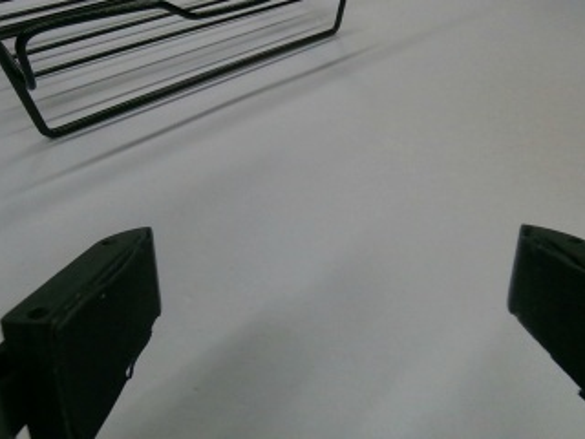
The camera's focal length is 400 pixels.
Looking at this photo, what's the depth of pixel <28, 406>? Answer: 6.2 cm.
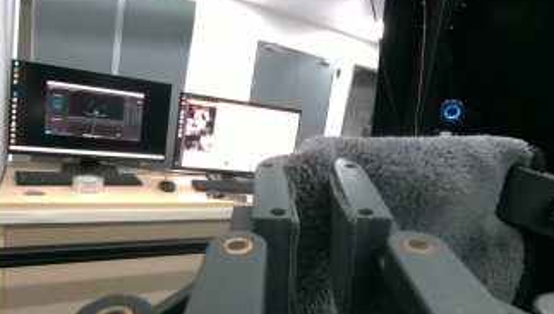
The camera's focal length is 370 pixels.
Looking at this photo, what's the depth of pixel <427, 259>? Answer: 6.7 cm.
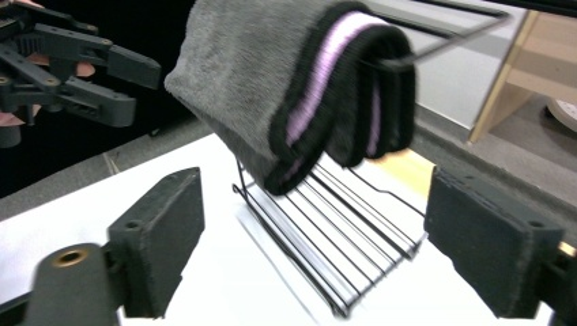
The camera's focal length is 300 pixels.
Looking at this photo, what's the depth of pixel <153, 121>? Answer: 138.1 cm.
